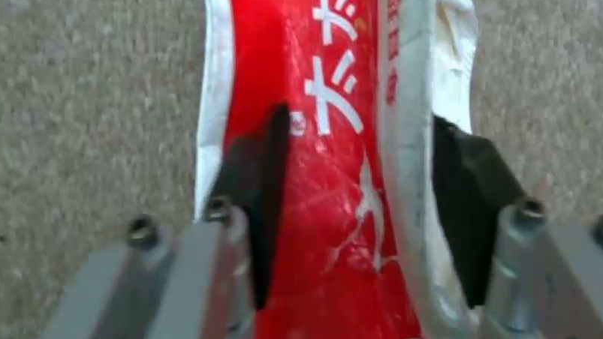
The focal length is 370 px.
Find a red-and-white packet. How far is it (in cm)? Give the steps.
Pixel: (340, 16)
Edges: (200, 117), (468, 120)
Span in pixels = sqrt((468 - 200)^2 + (120 - 117)^2) = 268 px
Physical span: about 10.3 cm
Depth = focal length * physical span / span in pixels = 370 * 10.3 / 268 = 14.2 cm
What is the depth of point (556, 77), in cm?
16.3
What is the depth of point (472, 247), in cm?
9.5
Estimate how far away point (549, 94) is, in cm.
16.0
